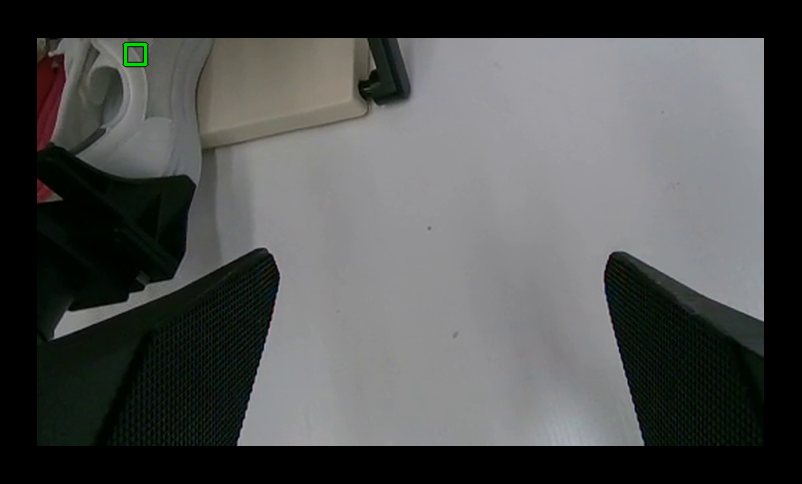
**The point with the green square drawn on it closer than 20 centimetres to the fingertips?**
no

